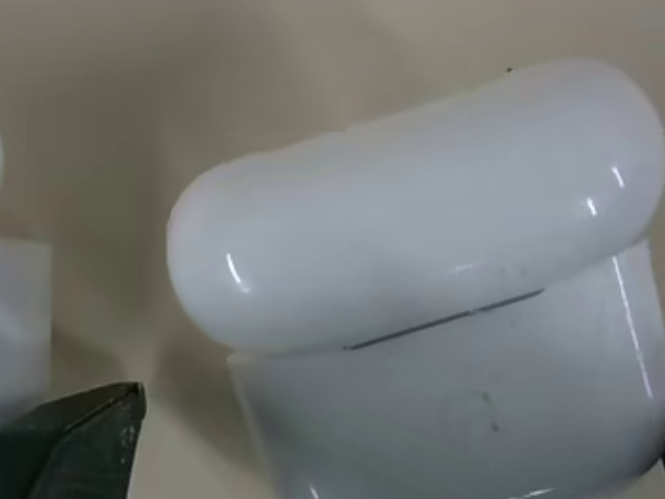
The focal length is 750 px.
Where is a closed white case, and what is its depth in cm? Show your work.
Location: (433, 309)
Endpoints: (236, 385), (648, 255)
Size in pixels = sqrt((648 - 236)**2 + (385 - 255)**2) = 432 px
Actual size ~ 5.1 cm
Depth = focal length * actual size / size in pixels = 750 * 5.1 / 432 = 8.9 cm
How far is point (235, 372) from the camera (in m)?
0.094
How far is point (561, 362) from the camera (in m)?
0.085
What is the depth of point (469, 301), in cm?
8.1
